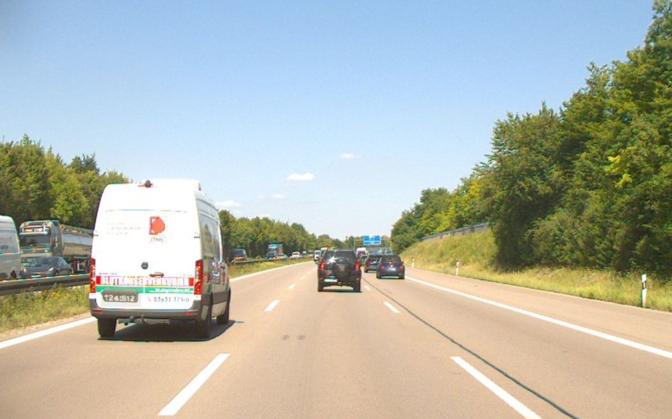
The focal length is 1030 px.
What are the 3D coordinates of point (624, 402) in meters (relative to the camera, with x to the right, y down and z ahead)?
(3.05, 1.95, 10.80)

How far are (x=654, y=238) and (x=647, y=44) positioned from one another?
14.8 metres

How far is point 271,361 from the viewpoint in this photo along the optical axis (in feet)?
47.7

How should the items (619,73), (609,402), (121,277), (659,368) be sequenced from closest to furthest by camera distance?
(609,402) → (659,368) → (121,277) → (619,73)

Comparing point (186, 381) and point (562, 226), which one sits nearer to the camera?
point (186, 381)

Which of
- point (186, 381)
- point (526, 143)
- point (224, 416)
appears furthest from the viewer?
point (526, 143)

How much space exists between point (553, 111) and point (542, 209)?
603 centimetres

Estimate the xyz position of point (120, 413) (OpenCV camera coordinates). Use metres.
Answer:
(-2.04, 1.84, 9.71)

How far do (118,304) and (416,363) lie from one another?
15.8 feet

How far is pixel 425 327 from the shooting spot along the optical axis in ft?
71.4

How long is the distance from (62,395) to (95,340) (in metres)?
6.14

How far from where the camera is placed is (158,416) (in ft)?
31.3

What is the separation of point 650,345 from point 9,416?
12.0 m

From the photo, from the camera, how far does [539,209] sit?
6751 centimetres

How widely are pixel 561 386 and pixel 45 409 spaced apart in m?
5.89

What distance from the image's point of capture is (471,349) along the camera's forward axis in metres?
16.8

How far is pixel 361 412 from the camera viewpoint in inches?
393

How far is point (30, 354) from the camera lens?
50.0 ft

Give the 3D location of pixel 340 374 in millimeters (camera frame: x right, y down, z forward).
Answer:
(63, 2006, 13069)

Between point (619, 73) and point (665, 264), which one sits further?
point (619, 73)

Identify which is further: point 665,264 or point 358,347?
point 665,264

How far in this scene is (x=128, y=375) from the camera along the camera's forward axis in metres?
12.7

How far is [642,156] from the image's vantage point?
4254 centimetres
